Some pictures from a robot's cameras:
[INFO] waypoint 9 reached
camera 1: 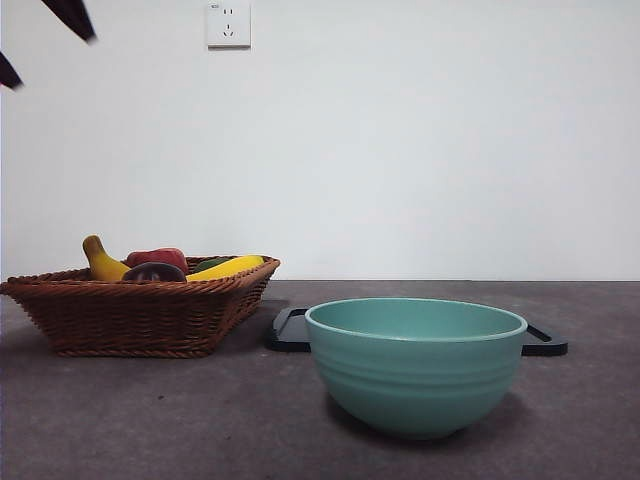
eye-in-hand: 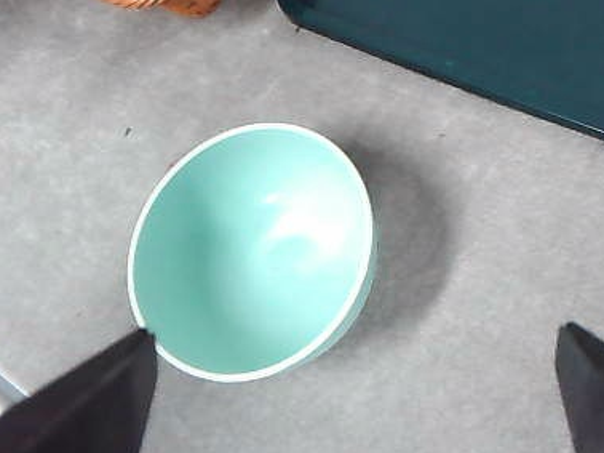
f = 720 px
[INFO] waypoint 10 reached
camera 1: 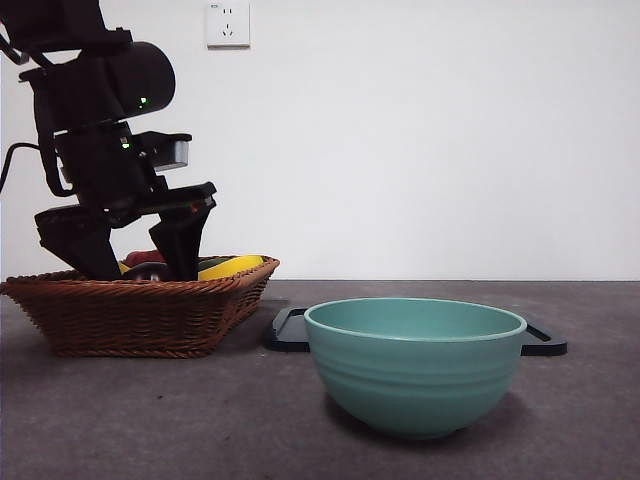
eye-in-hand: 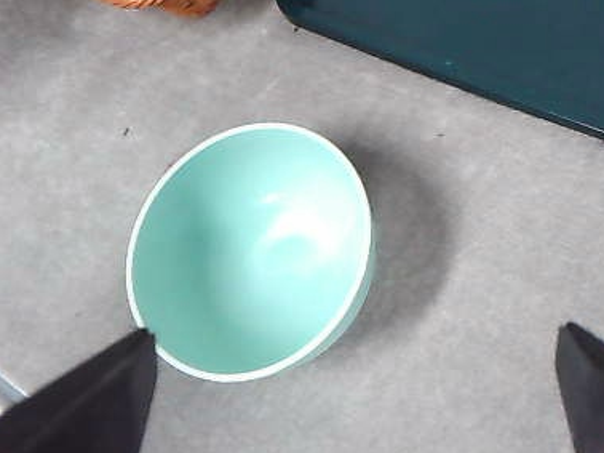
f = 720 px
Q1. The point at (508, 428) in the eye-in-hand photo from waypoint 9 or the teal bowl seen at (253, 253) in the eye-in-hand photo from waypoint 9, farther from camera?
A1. The teal bowl seen at (253, 253) in the eye-in-hand photo from waypoint 9.

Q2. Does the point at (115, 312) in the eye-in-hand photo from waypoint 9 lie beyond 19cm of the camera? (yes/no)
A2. Yes.

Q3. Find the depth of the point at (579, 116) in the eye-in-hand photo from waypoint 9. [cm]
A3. Approx. 33.7cm.

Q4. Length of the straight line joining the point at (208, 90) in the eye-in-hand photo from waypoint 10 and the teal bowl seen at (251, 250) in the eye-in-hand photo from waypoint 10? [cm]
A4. Approx. 11.6cm.

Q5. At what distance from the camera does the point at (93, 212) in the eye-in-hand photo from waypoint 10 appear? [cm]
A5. Approx. 43.9cm.

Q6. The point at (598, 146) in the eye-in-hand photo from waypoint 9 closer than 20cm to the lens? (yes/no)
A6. No.

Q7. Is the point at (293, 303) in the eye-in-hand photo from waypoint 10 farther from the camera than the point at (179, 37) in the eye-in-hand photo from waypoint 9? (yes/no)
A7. No.

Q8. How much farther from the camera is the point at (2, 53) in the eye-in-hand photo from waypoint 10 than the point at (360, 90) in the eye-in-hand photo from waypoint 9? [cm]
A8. 12.0cm.

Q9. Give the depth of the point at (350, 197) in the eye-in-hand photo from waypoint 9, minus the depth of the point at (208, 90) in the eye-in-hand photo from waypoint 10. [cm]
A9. -8.5cm.

